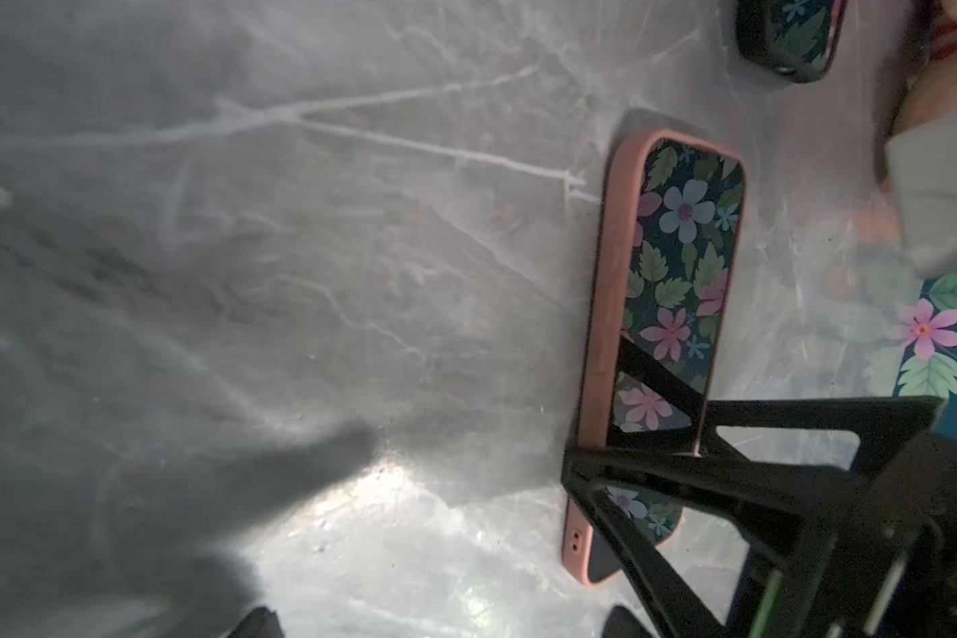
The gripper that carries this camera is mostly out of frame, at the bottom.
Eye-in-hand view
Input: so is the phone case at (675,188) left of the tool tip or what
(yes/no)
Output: No
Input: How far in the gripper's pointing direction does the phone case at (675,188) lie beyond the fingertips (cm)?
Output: Around 9.6 centimeters
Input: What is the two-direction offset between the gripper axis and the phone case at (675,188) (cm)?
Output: Right 7.8 centimeters / up 7.3 centimeters
